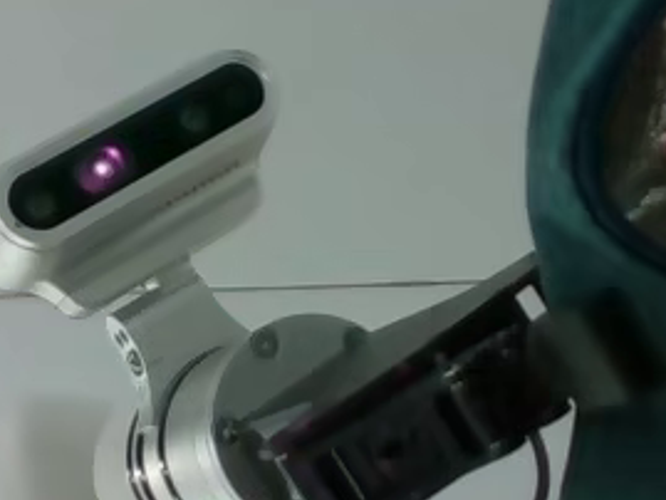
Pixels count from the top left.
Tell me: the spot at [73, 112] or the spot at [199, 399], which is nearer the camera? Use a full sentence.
In the depth comparison of the spot at [73, 112] and the spot at [199, 399], the closer one is the spot at [199, 399].
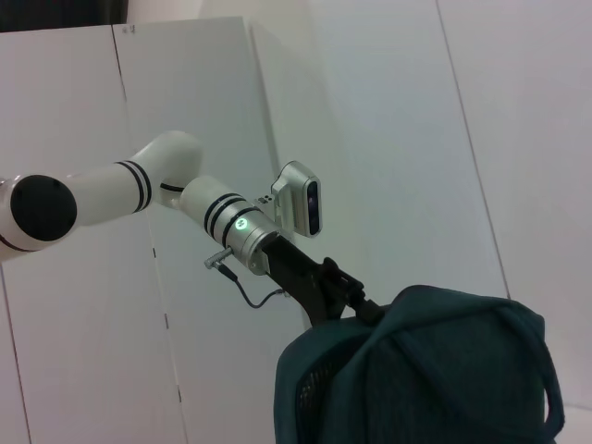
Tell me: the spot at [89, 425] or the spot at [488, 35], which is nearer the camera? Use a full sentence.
In the depth comparison of the spot at [89, 425] and the spot at [488, 35], the closer one is the spot at [488, 35].
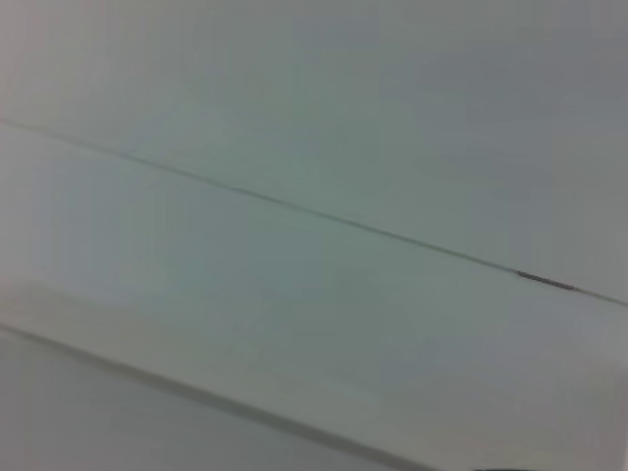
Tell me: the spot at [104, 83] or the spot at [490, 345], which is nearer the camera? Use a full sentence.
In the depth comparison of the spot at [104, 83] and the spot at [490, 345], the closer one is the spot at [104, 83].
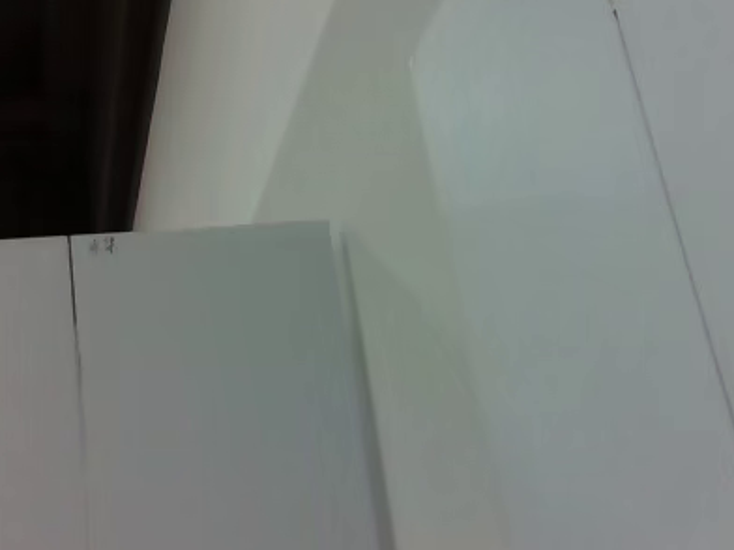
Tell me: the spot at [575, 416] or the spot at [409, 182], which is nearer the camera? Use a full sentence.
In the depth comparison of the spot at [575, 416] and the spot at [409, 182], the closer one is the spot at [575, 416].
